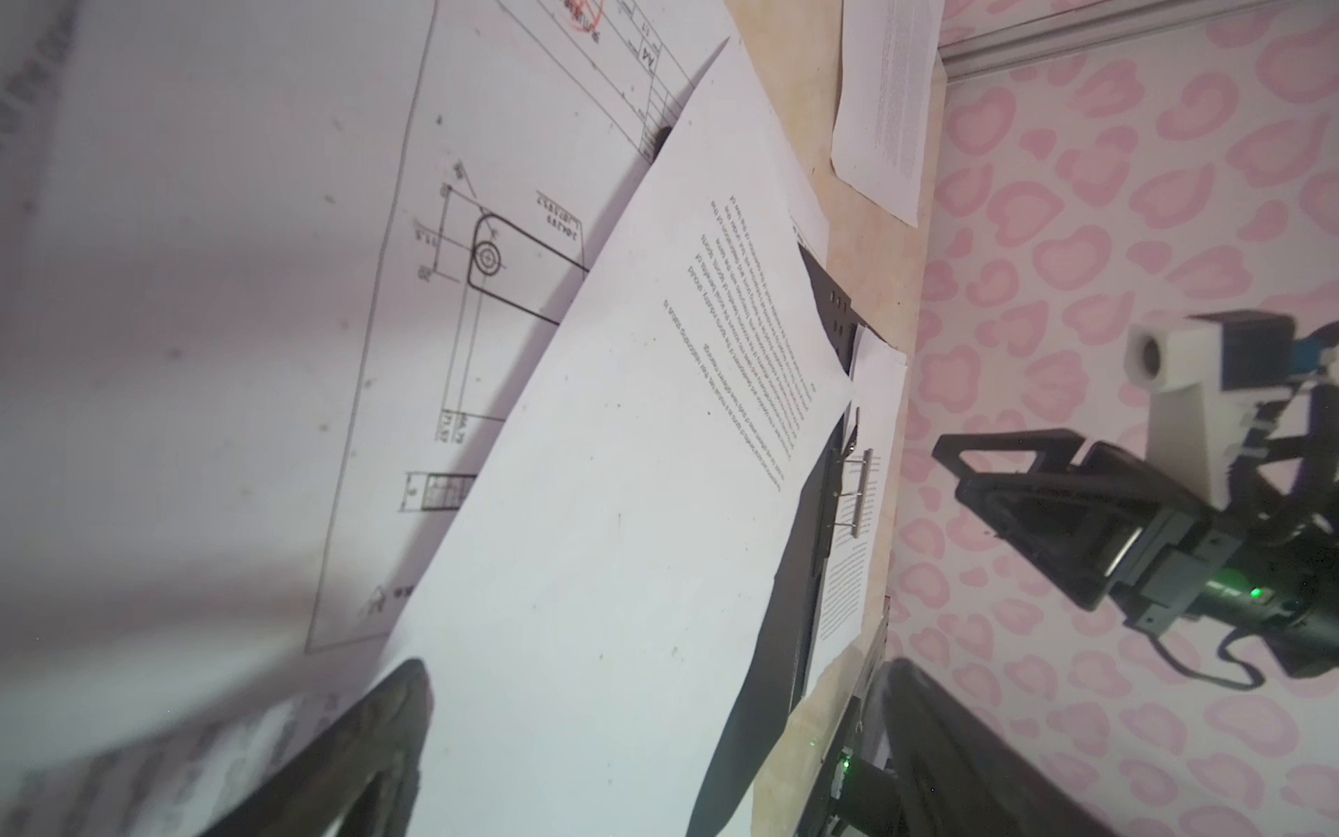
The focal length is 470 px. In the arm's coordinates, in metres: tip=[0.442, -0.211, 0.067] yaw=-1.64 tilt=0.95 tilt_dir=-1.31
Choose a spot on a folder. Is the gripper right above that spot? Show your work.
Folder: pixel (783, 653)
Spot straight below the gripper: (488, 596)
Gap right in the picture ≈ 0.222 m
Gap up in the picture ≈ -0.145 m
Picture right, in the arm's axes = (cos(yaw), sin(yaw)) = (cos(-1.64), sin(-1.64)) = (-0.069, -0.998)
Picture up, in the arm's axes = (-sin(yaw), cos(yaw)) = (0.998, -0.069)
Move = gap right × picture right + gap up × picture up = 0.222 × (-0.069, -0.998) + (-0.145) × (0.998, -0.069) = (-0.160, -0.212) m
Goal = tip + move = (0.442, -0.211) + (-0.160, -0.212) = (0.282, -0.423) m
Length of the move = √((-0.160)² + (-0.212)²) = 0.266 m
Lined up (within 0.02 m)? 0.266 ≥ 0.02, so no
